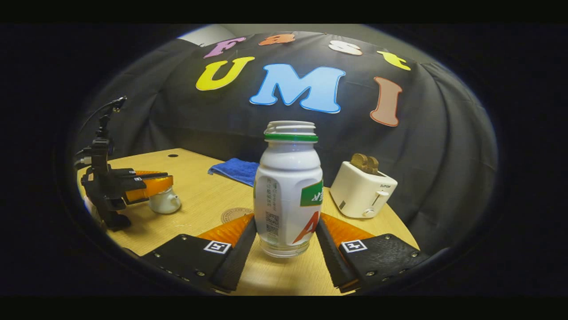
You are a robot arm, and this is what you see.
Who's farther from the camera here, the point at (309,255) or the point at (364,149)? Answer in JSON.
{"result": "point at (364,149)"}

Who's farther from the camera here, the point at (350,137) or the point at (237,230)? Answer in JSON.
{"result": "point at (350,137)"}

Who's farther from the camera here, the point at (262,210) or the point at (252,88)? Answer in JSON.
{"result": "point at (252,88)"}

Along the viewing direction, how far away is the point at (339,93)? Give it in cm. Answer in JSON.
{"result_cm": 38.1}

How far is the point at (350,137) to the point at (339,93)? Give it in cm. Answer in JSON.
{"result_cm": 20.1}

